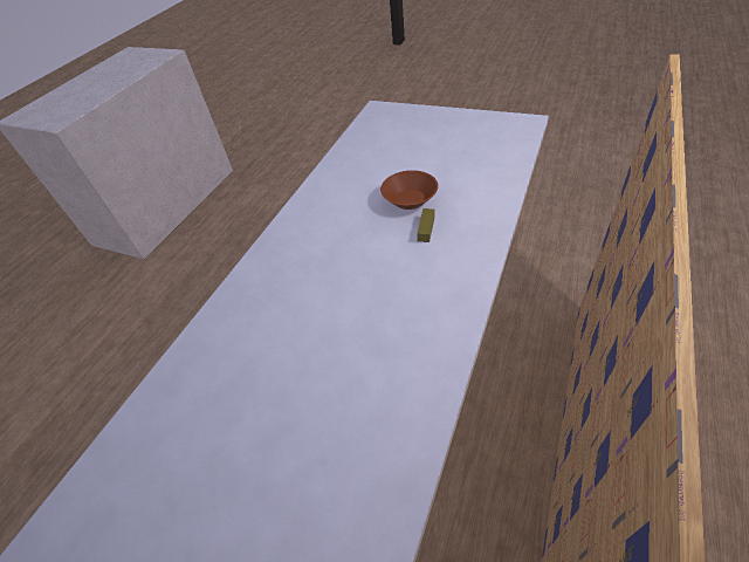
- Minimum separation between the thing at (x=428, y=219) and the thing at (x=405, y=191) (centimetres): 1.2 centimeters
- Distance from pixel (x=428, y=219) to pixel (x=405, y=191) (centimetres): 15.0 centimeters
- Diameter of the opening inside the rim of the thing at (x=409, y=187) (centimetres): 13.0 centimeters
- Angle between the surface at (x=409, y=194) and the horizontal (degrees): 2°
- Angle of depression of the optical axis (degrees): 47°
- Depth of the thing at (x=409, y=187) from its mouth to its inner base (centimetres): 3.4 centimeters
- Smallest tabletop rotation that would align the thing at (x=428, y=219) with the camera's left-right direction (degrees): 77°
